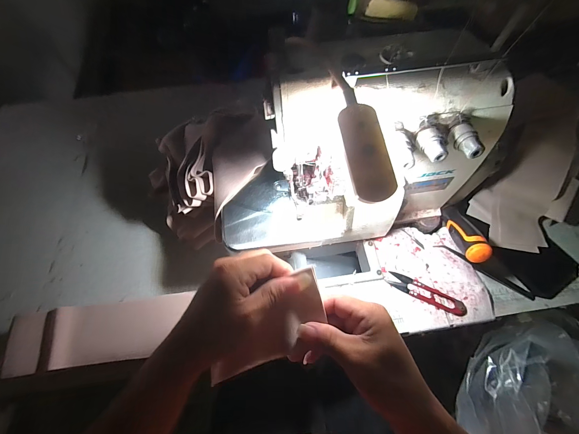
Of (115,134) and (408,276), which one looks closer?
(408,276)

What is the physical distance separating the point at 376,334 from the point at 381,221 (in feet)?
0.589

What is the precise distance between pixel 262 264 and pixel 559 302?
0.427m

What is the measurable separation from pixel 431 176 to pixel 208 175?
0.276 metres

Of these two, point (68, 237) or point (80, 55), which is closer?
point (68, 237)

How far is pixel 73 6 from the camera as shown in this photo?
147.6cm

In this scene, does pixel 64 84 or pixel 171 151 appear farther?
pixel 64 84

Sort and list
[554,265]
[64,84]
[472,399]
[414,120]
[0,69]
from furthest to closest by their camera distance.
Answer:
[64,84], [0,69], [554,265], [472,399], [414,120]

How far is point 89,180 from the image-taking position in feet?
1.558

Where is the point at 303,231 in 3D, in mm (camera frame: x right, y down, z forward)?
(18, 19, 361)

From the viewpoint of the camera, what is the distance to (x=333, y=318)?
0.238 metres

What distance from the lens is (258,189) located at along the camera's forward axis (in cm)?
33.9

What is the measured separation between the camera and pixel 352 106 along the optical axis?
211 mm

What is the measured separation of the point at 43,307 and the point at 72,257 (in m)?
0.076

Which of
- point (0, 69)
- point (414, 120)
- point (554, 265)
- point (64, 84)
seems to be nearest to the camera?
point (414, 120)

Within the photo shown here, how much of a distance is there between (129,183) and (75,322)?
248 millimetres

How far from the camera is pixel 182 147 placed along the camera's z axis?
0.384 meters

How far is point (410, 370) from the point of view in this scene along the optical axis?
20.8 centimetres

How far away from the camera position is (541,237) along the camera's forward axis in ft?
1.303

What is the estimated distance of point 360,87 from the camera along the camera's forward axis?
0.798 feet

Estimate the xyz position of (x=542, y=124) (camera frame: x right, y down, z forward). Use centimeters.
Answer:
(35.6, -13.1, 38.3)

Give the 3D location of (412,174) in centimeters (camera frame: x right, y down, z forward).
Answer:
(14.8, -5.1, 32.7)

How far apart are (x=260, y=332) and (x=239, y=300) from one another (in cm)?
4.9
